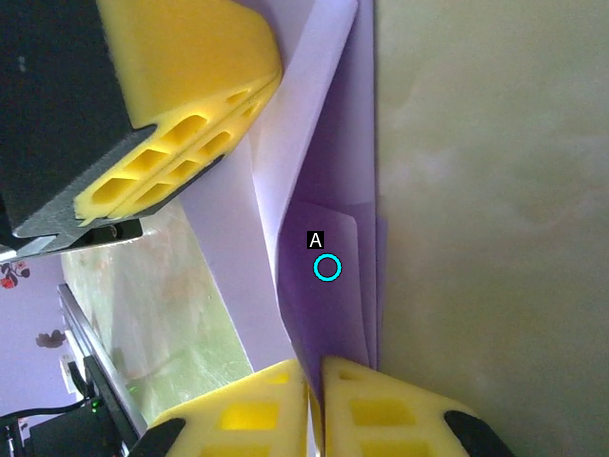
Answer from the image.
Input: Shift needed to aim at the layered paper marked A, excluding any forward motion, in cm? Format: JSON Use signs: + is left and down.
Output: {"left_cm": -0.3, "down_cm": -2.7}
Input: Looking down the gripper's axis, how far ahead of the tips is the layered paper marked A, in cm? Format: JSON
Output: {"answer_cm": 0.8}
